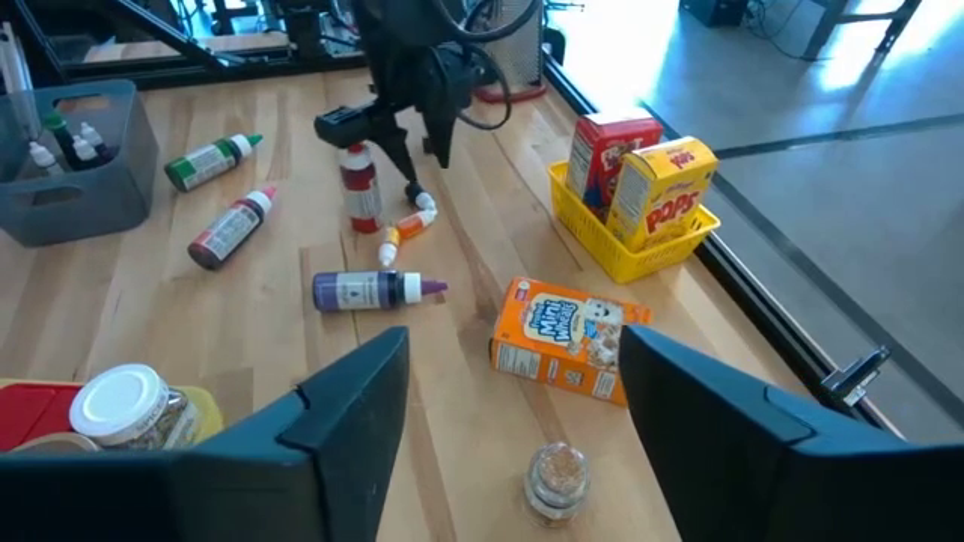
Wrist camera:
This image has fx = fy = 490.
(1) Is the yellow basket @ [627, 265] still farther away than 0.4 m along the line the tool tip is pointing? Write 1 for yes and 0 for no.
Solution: 0
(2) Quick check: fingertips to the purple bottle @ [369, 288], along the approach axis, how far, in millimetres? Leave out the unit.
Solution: 306
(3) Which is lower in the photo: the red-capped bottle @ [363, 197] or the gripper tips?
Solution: the gripper tips
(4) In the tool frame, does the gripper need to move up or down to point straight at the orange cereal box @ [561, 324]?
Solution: down
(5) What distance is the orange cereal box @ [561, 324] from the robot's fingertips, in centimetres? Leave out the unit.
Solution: 29.8
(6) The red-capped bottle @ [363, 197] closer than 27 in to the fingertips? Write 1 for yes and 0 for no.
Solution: 1
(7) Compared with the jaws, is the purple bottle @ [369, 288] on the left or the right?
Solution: left
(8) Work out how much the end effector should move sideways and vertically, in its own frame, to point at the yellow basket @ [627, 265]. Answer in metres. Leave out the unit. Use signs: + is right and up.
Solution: +0.129, -0.107
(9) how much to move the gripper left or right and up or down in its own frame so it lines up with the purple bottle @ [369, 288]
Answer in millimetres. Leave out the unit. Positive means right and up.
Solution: -108, -116
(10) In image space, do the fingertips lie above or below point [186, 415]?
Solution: above
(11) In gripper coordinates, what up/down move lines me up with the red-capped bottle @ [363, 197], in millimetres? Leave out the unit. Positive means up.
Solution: -55
